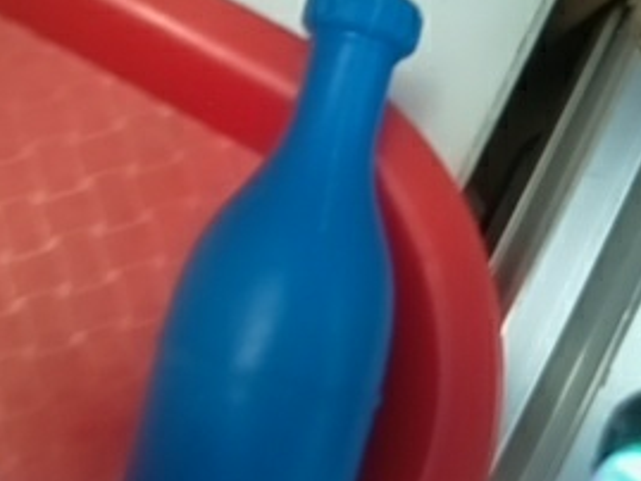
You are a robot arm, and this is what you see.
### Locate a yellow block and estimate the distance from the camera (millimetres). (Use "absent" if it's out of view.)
absent

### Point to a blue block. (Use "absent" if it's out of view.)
absent

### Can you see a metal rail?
yep

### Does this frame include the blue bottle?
yep

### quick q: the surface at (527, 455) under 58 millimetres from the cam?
nope

